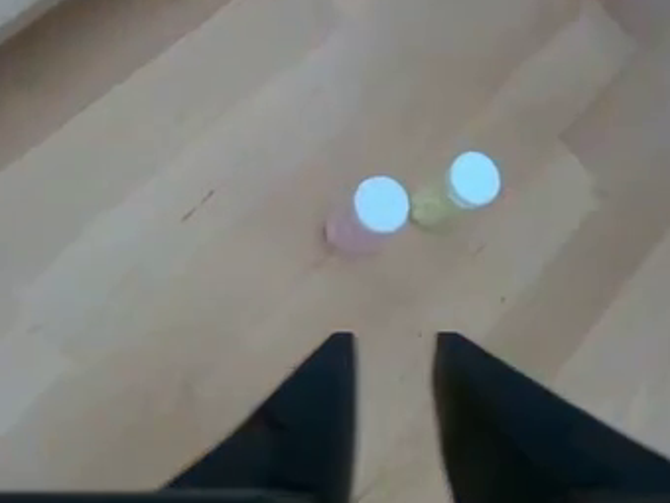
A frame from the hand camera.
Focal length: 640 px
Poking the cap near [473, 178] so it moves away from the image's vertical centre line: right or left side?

left

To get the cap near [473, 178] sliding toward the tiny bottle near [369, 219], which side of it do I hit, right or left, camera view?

right

